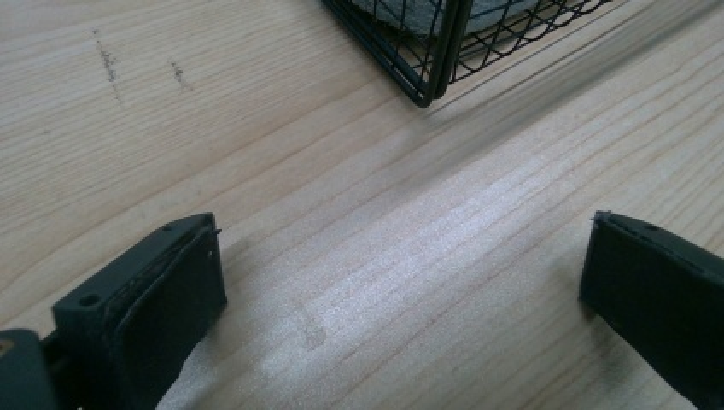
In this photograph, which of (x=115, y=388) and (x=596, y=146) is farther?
(x=596, y=146)

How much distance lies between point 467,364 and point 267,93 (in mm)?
103

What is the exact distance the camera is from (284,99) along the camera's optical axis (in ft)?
0.411

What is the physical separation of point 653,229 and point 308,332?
7.9cm

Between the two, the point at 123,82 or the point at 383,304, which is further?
the point at 123,82

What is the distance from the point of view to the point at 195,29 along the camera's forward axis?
14.1 centimetres

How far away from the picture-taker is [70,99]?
4.95 inches

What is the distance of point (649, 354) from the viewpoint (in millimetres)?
73

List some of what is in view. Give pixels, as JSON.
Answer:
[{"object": "basket", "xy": [431, 58]}]

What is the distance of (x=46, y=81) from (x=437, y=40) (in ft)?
0.443

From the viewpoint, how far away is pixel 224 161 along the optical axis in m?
0.115

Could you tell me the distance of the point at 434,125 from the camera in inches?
4.72

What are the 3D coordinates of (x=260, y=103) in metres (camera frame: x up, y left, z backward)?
(0.034, 0.034, -0.125)

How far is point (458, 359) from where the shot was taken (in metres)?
0.090

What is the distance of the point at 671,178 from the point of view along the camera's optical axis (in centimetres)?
11.0

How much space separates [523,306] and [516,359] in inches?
0.52

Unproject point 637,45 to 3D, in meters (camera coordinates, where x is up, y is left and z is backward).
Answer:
(0.059, -0.101, -0.134)

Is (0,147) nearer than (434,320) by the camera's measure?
No
